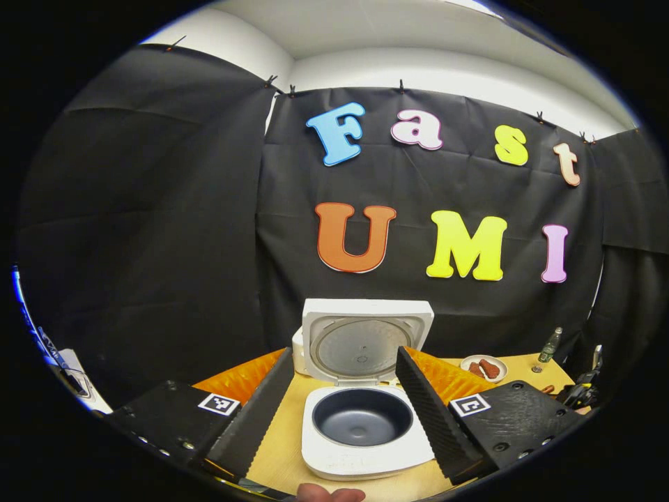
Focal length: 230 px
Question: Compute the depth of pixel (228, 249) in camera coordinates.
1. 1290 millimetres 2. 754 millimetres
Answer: 2. 754 millimetres

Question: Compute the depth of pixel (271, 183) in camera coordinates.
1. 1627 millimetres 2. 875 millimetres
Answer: 2. 875 millimetres

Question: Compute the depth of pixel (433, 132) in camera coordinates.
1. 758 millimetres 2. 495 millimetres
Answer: 1. 758 millimetres

